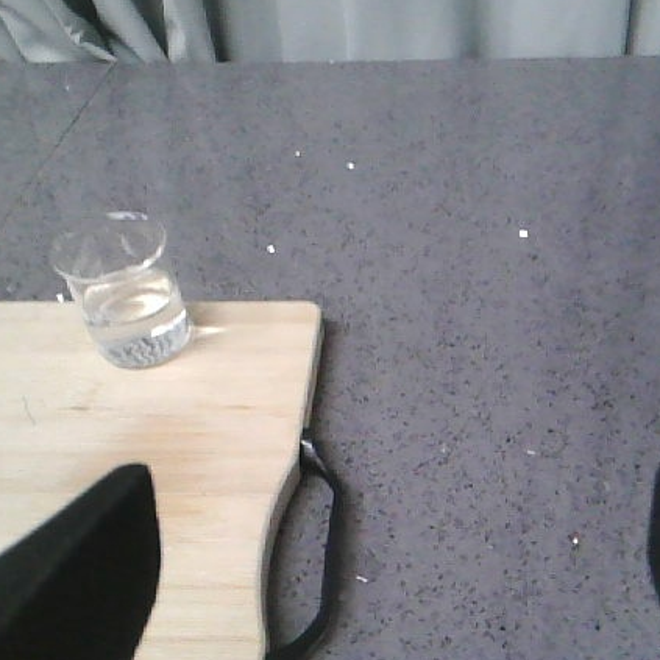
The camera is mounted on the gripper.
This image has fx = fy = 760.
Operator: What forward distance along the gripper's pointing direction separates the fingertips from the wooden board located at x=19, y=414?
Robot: Around 214mm
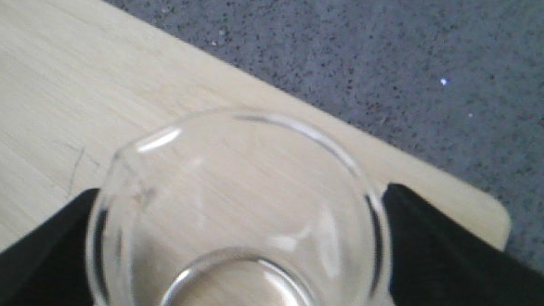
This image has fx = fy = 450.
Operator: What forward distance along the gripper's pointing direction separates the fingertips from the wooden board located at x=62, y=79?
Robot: Around 77mm
